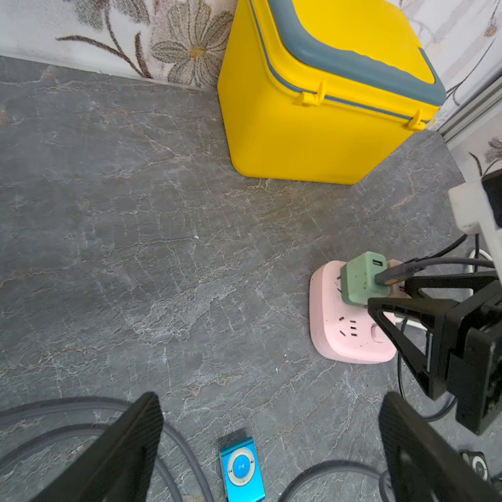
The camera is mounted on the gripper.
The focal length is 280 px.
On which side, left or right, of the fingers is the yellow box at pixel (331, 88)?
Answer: Right.
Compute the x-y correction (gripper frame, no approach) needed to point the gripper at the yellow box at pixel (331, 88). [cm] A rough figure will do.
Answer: Right 6 cm and up 9 cm.
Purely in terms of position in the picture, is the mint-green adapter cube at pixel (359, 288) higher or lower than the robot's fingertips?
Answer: Higher.
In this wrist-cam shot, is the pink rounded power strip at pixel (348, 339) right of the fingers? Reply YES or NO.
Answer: YES.
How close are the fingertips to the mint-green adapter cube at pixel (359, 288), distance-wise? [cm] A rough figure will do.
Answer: 20 cm.
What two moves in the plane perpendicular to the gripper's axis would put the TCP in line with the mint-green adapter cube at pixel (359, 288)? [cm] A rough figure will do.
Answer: Right 9 cm and down 7 cm.
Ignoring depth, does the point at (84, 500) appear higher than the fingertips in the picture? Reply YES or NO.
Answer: NO.
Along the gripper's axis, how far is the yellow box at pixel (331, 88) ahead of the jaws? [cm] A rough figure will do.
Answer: 21 cm.
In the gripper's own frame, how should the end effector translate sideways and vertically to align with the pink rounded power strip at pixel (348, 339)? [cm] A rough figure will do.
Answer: Right 8 cm and down 12 cm.
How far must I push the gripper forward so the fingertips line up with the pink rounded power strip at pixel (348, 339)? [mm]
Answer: 151 mm.
